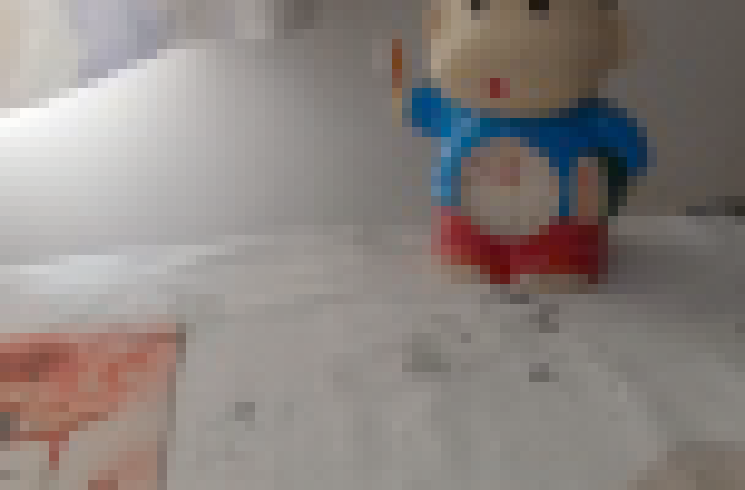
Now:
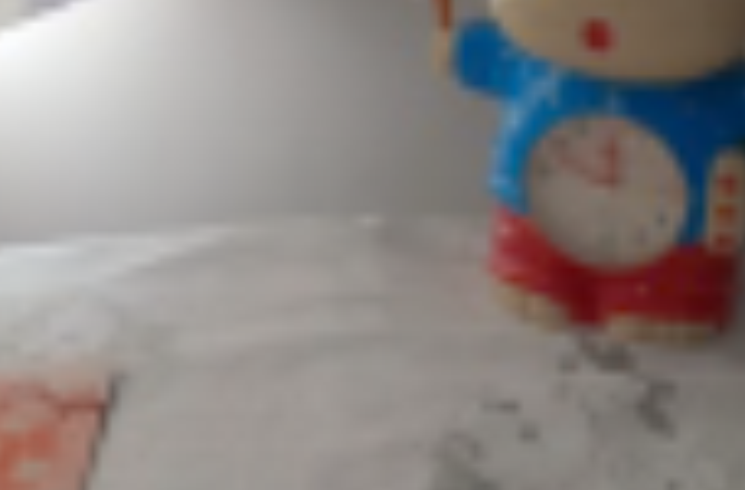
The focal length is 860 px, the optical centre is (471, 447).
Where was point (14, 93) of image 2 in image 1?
[47, 151]
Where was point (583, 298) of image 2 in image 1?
[499, 263]
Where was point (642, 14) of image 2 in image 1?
[525, 73]
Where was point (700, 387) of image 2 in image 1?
[577, 308]
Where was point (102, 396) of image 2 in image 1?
[176, 334]
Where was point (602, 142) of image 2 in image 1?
[506, 157]
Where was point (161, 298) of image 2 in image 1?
[206, 280]
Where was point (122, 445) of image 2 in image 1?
[196, 358]
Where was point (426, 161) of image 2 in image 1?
[380, 202]
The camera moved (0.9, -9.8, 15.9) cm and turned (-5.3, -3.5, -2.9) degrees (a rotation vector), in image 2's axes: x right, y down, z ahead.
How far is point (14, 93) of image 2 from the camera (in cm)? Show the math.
Same point in image 1: (47, 151)
Lens distortion: too large to triangulate
Depth ≈ 58.5 cm
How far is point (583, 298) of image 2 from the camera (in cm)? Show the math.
Same point in image 1: (499, 263)
Lens distortion: small
Without the rotation = (499, 263) rotated by (5.3, 3.5, 2.9) degrees = (565, 180)
Shift in y = 180 - 298 = -118 px
Pixels from centre = 180 - 447 = -267 px
Depth = (focal length * move down - pixels from centre * move ahead) / shift = (860 * (-9.8) - (-267) * 15.9) / (-118) = (-8428 - (-4245.3)) / (-118) = -4182.7 / (-118) = 35.4 cm
